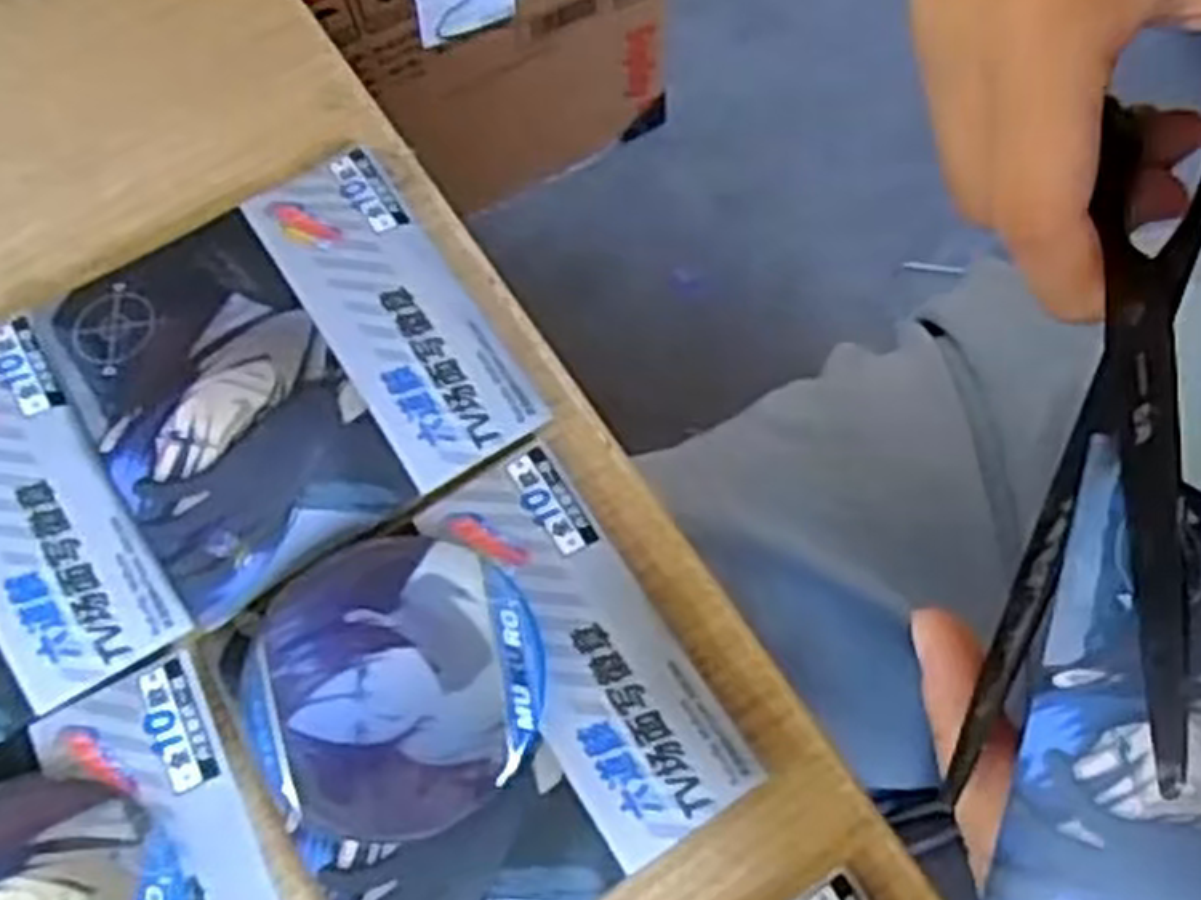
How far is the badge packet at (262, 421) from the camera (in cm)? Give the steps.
Endpoints: (110, 483), (454, 272)
Actual size ≈ 8.8 cm
Size in the image = sqrt((454 - 110)^2 + (483 - 272)^2) = 404 px
Focal length ≈ 1230 px
Distance from the camera = focal length * actual size / size in the image = 1230 * 8.8 / 404 = 26.8 cm
